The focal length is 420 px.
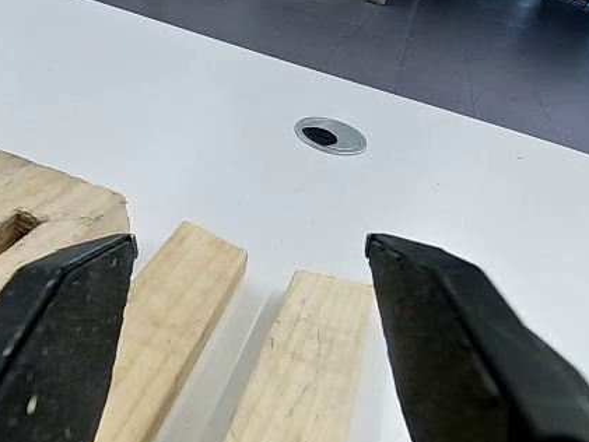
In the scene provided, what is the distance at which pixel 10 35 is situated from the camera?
0.364 metres

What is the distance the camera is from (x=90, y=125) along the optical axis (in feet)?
0.945

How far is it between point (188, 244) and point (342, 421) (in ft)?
0.314

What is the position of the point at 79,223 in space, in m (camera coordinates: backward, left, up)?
(-0.167, 0.088, -0.001)

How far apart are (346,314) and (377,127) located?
0.233 meters

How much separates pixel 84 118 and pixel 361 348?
0.818ft

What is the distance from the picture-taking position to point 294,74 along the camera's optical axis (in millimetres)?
422

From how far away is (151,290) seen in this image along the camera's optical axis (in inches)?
6.47

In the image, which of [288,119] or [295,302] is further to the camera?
[288,119]

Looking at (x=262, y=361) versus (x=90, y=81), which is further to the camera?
(x=90, y=81)

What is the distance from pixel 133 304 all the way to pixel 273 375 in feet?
0.194

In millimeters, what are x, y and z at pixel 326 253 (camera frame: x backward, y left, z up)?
(-240, -18, -18)

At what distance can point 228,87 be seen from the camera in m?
0.374

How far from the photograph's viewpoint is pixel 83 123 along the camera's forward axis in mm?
286

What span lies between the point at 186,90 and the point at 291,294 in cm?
24.3

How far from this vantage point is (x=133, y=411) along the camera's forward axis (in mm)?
130

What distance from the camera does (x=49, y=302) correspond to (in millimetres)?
61

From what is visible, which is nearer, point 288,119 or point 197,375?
point 197,375

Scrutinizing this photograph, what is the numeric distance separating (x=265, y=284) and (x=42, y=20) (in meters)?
0.383

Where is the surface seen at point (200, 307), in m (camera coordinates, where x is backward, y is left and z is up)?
(-0.164, 0.037, -0.034)

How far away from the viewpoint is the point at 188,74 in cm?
37.7
